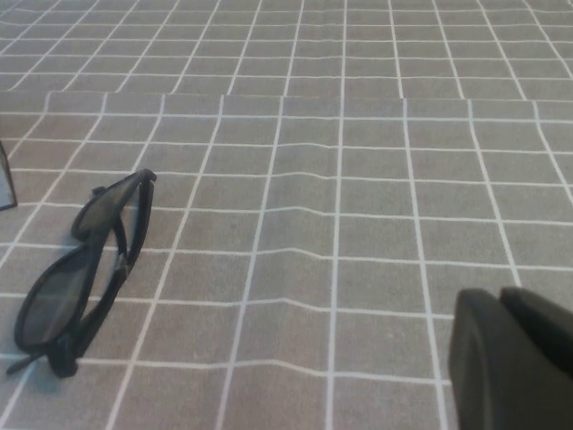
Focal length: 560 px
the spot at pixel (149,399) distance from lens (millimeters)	268
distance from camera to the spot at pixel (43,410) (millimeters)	265
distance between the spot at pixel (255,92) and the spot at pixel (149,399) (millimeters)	326
